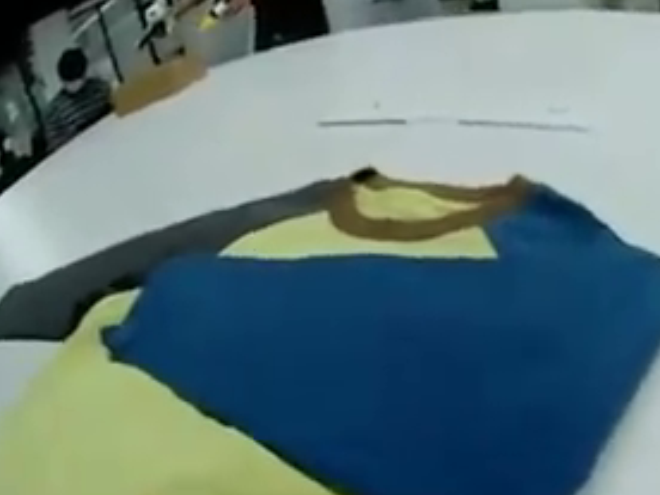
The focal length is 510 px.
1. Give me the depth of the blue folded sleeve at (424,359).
0.192 m
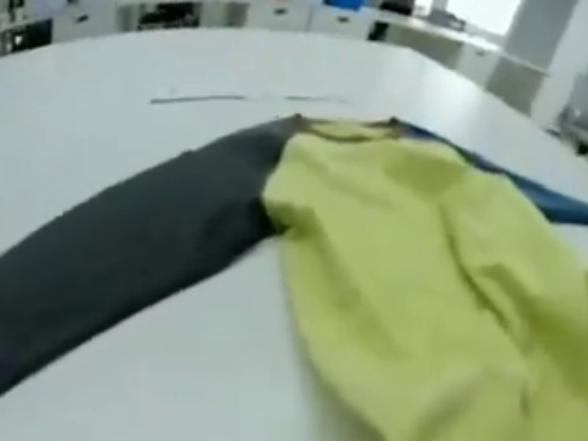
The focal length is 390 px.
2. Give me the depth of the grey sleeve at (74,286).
0.204 m
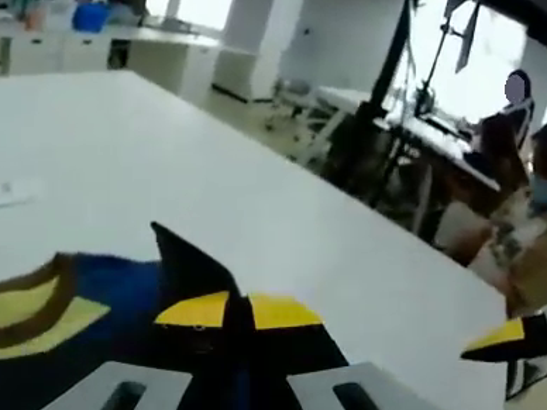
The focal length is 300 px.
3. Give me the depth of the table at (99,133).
0.439 m
